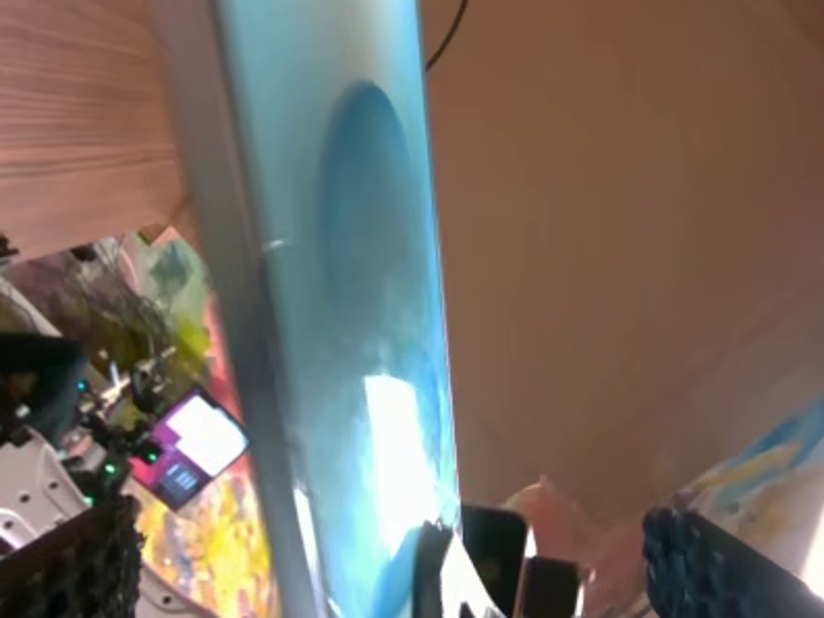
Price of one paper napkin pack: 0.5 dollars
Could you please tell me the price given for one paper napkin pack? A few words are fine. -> 0.5 dollars
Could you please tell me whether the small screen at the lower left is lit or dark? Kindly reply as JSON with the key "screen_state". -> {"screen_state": "lit"}
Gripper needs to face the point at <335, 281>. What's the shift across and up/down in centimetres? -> Adjust 0.9cm to the left and 3.5cm up.
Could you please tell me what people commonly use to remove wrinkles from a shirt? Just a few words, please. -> A clothes iron
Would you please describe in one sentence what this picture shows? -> A tilted close-up shows a long, shiny object in front of a brown surface, with dark gripper tips at the bottom corners and a paint-splattered area with some equipment and a small screen at the lower left.
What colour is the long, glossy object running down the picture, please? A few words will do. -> Light blue
